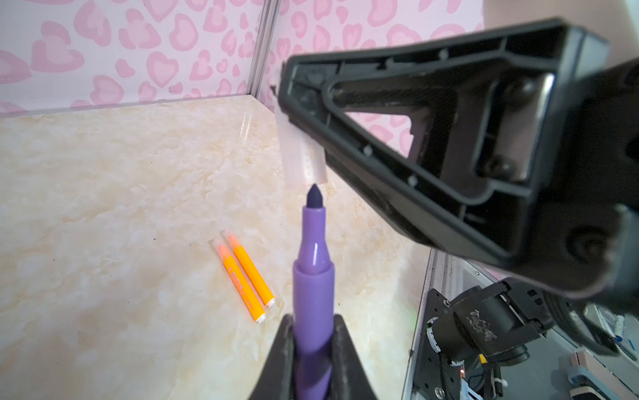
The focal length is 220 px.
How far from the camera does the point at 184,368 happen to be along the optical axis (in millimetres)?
245

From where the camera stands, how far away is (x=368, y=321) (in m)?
0.37

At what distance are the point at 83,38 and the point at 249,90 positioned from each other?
434 mm

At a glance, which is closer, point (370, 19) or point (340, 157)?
point (340, 157)

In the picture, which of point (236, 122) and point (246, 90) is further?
point (246, 90)

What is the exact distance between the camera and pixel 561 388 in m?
0.44

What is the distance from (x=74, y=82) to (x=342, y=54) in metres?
0.60

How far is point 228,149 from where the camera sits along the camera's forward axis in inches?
20.46

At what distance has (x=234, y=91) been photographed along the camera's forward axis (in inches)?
29.10

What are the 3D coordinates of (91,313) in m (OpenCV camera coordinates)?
(-0.239, 0.116, 0.243)

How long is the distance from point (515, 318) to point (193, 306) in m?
0.41

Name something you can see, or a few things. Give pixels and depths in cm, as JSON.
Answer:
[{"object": "purple pen", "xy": [313, 277], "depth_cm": 7.0}]

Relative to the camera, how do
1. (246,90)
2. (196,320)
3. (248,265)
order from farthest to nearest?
(246,90)
(248,265)
(196,320)

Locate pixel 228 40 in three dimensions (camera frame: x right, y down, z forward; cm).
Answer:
(-22.7, -40.9, 61.8)

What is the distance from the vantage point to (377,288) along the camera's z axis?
42.6cm

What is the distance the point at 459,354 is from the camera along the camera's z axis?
13.57 inches

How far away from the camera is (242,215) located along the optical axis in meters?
0.41
